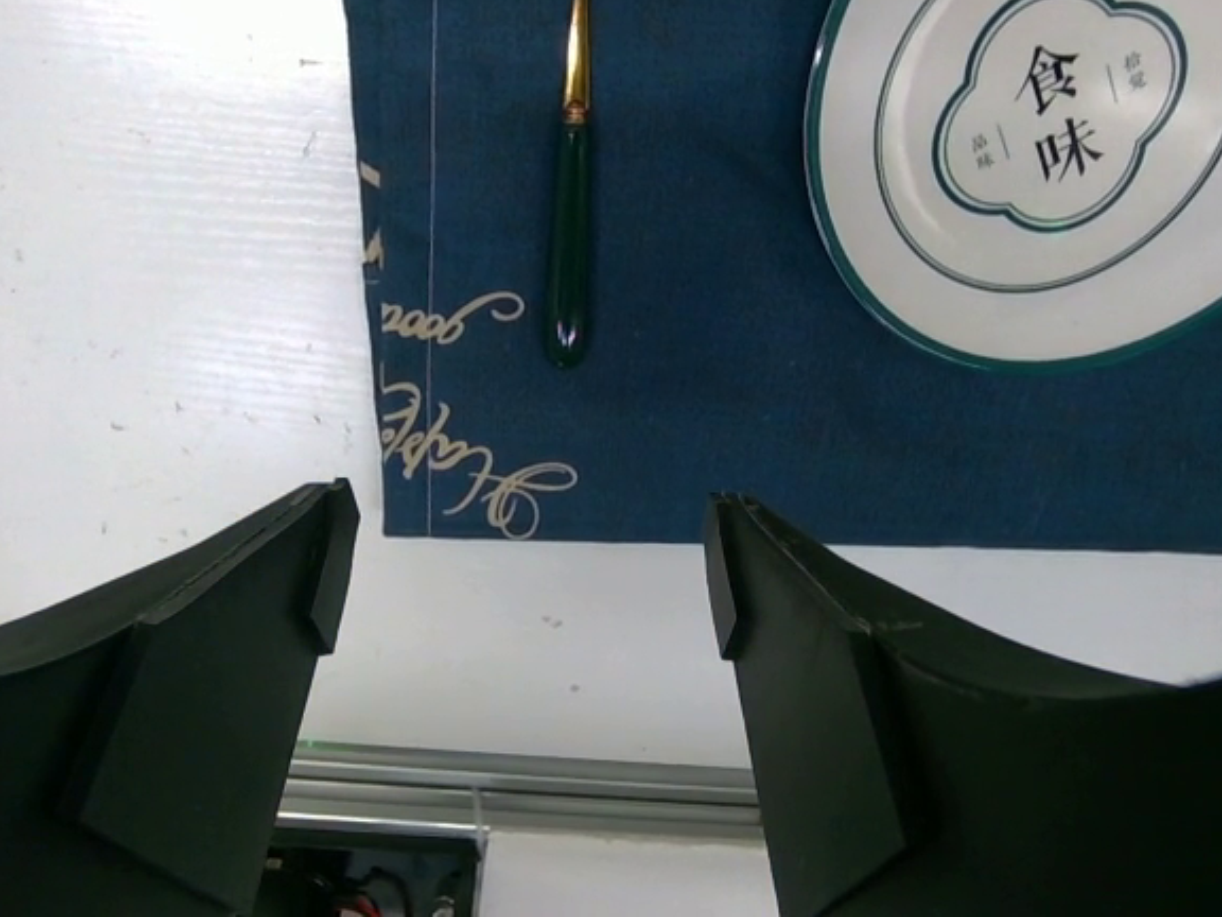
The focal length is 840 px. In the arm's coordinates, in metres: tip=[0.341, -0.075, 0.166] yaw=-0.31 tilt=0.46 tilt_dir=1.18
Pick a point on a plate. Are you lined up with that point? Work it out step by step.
Plate: pixel (1036, 119)
Where the gripper would land: (526, 283)
Error right in the image ≈ 0.163 m
Error up in the image ≈ 0.054 m
Image right, in the arm's axes = (cos(yaw), sin(yaw)) = (cos(-0.31), sin(-0.31)) = (0.952, -0.305)
Image up, in the arm's axes = (-sin(yaw), cos(yaw)) = (0.305, 0.952)
Move = error right × image right + error up × image up = 0.163 × (0.952, -0.305) + 0.054 × (0.305, 0.952) = (0.172, 0.002) m
New position = tip + move = (0.341, -0.075) + (0.172, 0.002) = (0.513, -0.073) m
Distance to move = √(0.172² + 0.002²) = 0.172 m
Lined up (within 0.02 m)? 0.172 ≥ 0.02, so no
